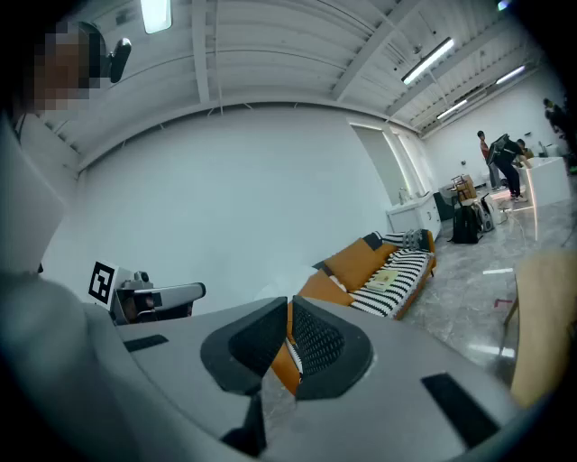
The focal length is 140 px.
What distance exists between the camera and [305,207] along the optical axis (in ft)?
4.491

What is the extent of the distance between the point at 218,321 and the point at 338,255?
4.274ft

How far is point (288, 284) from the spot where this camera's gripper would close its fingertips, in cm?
101.4

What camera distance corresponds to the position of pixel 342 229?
1.466 meters

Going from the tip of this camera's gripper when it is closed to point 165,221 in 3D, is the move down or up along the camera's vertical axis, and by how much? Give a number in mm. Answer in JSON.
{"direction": "up", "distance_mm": 132}

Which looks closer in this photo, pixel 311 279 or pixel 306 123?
pixel 311 279

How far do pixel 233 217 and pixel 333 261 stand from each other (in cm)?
98.1

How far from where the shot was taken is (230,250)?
1.095 metres

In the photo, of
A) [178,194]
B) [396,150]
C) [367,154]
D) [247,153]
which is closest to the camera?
[178,194]

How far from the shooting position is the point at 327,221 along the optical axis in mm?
1424

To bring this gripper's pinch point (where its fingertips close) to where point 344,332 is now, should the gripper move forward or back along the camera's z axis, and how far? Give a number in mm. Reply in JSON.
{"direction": "back", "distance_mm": 52}

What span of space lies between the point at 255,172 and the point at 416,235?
5.699 ft

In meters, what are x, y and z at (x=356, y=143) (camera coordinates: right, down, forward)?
(1.068, -1.378, 1.835)

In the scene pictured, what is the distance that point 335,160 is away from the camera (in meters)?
1.619

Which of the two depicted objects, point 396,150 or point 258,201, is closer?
point 258,201

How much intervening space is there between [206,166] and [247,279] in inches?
44.48

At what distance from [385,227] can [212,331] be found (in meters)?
2.162

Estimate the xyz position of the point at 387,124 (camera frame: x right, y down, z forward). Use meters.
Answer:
(2.453, -2.673, 2.465)

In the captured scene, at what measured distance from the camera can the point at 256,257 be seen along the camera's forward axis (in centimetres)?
115.0

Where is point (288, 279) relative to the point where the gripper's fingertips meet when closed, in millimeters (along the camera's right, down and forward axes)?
(-5, 356, 1000)

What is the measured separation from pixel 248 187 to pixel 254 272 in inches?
30.57

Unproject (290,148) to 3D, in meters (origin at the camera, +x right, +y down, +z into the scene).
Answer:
(0.015, -0.949, 1.441)

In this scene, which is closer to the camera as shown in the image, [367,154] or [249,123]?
[249,123]

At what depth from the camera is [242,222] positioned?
1160mm

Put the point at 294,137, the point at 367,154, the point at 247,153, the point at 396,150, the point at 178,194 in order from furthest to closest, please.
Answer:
the point at 396,150 → the point at 367,154 → the point at 294,137 → the point at 247,153 → the point at 178,194

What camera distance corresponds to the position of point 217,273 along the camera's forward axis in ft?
3.390

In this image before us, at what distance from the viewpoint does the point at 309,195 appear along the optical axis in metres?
1.408
